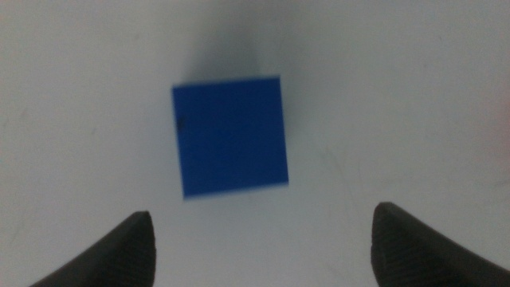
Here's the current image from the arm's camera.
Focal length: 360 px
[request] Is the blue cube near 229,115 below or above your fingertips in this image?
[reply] Above
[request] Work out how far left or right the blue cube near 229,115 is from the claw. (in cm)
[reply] Left 1.6 cm
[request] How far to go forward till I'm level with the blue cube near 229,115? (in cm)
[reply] 5.7 cm
